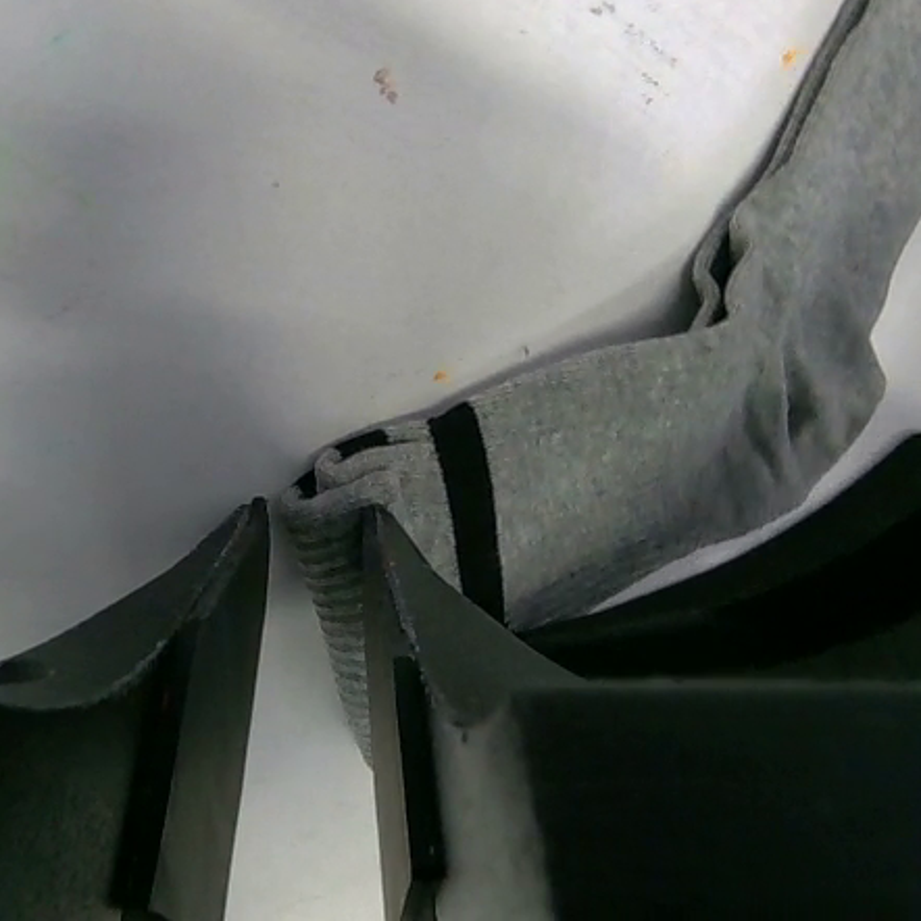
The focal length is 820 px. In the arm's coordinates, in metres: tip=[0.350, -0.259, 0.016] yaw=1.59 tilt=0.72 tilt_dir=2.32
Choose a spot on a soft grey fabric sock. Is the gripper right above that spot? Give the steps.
Soft grey fabric sock: at (588, 471)
Where the gripper would land: (305, 518)
Gap right in the picture ≈ 0.069 m
Gap up in the picture ≈ -0.005 m (measured in the arm's xy plane; from this camera angle, the point appears above the landing spot)
Picture right, in the arm's axes = (cos(yaw), sin(yaw)) = (cos(1.59), sin(1.59)) = (-0.019, 1.000)
Picture up, in the arm's axes = (-sin(yaw), cos(yaw)) = (-1.000, -0.019)
Move = gap right · picture right + gap up · picture up = 0.069 · (-0.019, 1.000) + (-0.005) · (-1.000, -0.019) = (0.004, 0.069) m
Goal = tip + move = (0.350, -0.259) + (0.004, 0.069) = (0.354, -0.190) m
Length of the move = √(0.004² + 0.069²) = 0.069 m
Lined up (within 0.02 m)? 0.069 ≥ 0.02, so no
